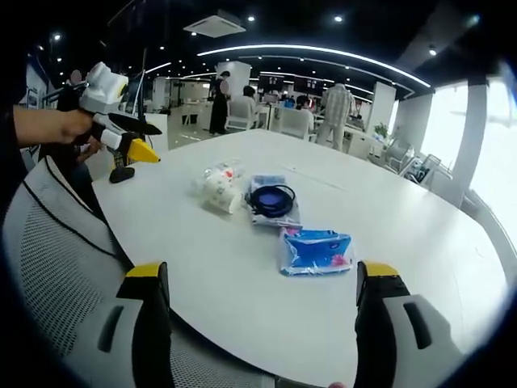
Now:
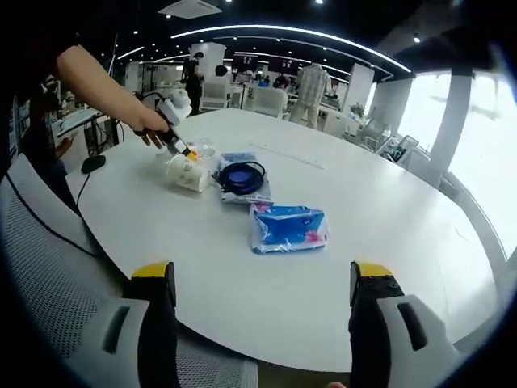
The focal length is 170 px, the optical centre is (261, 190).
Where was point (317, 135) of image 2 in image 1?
[342, 158]
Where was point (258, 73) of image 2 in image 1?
[283, 94]
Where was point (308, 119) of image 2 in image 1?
[334, 140]
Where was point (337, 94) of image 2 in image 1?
[361, 115]
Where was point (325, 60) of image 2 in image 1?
[348, 79]
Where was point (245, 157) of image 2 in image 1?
[276, 180]
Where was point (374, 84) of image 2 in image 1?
[396, 102]
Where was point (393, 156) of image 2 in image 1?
[416, 177]
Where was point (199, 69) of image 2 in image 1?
[227, 89]
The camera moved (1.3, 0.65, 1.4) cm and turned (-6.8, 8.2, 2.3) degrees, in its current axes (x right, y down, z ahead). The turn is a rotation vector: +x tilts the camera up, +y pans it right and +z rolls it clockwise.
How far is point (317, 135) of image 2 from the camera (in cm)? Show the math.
Match in image 1: (342, 158)
Lens distortion: too large to triangulate
Estimated depth ≈ 93.5 cm
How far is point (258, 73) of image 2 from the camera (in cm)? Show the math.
Match in image 1: (283, 94)
Lens distortion: too large to triangulate
Estimated depth ≈ 302.9 cm
